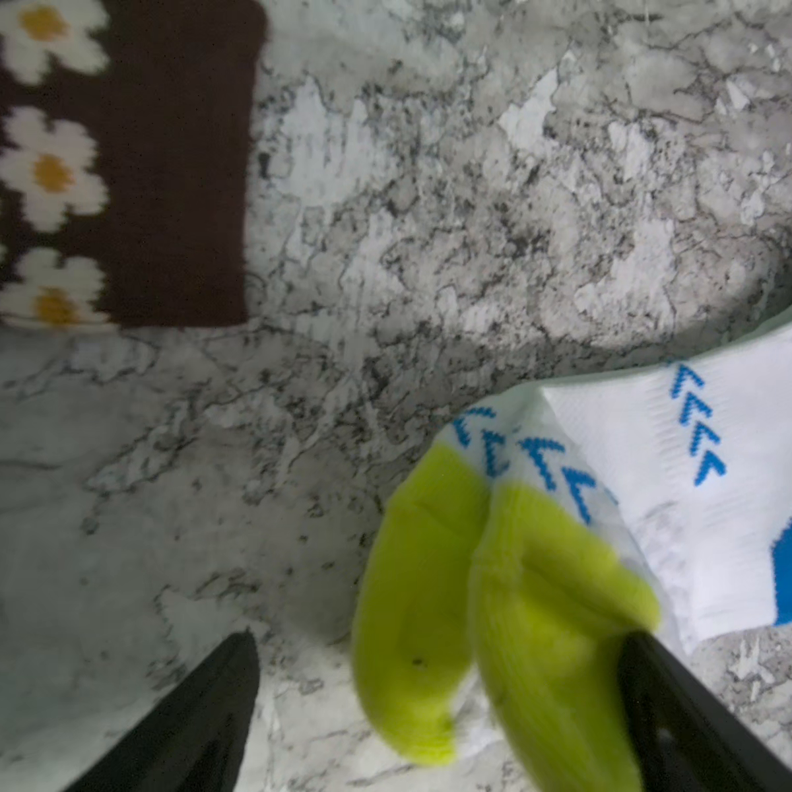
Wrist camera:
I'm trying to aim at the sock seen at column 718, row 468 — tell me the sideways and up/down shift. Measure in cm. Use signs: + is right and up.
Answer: [9.3, 0.6]
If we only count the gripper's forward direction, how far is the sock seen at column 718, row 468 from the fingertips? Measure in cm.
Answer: 5.6
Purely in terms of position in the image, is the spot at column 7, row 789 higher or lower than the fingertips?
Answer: lower
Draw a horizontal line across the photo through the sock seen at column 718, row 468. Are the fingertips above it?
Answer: no
